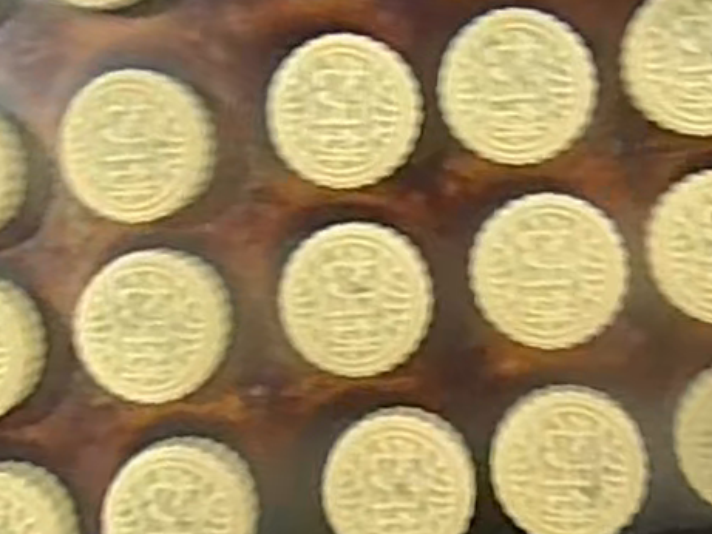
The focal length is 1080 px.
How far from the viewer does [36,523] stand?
551 mm

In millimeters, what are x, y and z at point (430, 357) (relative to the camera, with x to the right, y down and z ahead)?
(37, 44, 539)

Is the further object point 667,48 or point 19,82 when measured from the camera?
point 19,82

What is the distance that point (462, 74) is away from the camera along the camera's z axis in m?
0.502

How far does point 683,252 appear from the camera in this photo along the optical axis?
0.496 metres

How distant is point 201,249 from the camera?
0.550 meters

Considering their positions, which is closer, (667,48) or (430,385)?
(667,48)

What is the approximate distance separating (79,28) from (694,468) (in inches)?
14.41

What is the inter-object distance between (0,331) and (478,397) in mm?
234

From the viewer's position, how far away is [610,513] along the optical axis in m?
0.516

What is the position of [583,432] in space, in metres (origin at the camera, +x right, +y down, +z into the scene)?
(0.107, 0.078, 0.510)

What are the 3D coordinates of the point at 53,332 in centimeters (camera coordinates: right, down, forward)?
(-15.2, 3.2, 56.5)

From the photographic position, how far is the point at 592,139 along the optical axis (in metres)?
0.519

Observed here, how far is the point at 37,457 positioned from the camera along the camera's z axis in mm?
569

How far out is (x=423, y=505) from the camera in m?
0.524

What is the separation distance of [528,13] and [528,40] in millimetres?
13

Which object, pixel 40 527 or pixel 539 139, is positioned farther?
pixel 40 527

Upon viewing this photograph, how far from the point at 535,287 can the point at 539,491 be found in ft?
0.317

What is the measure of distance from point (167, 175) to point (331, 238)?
0.275 feet

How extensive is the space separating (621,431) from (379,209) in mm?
158

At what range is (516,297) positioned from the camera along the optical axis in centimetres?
51.0
